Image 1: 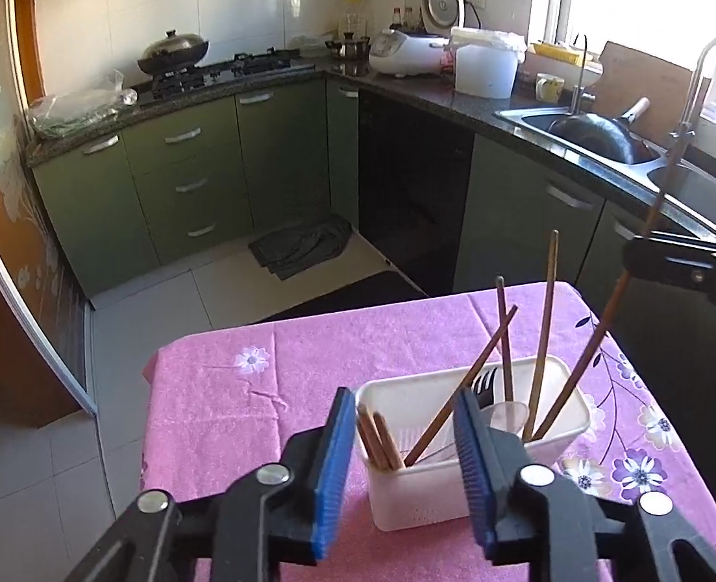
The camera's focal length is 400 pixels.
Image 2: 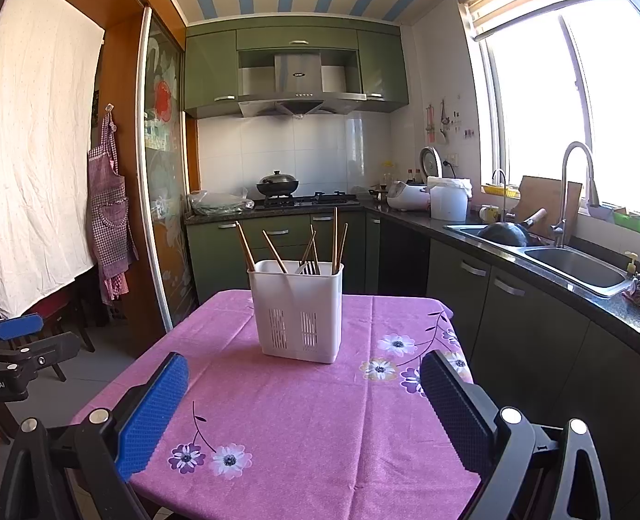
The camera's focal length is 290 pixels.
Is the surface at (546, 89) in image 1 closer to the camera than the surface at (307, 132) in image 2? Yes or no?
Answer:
yes
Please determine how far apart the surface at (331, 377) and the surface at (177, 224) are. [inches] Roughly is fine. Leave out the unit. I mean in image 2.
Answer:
67
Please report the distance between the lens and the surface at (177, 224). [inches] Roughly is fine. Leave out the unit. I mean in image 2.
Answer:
69
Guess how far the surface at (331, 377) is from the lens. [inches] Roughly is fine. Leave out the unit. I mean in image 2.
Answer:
17
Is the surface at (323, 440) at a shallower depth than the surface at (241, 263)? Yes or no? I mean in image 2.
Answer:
yes
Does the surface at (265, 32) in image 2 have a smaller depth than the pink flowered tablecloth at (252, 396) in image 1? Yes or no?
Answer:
no
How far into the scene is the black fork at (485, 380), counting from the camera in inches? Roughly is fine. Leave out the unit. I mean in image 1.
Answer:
10
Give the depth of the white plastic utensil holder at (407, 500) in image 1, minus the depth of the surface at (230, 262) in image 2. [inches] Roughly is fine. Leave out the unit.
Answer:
-69
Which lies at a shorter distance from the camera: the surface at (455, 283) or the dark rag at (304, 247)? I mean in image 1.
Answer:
surface at (455, 283)
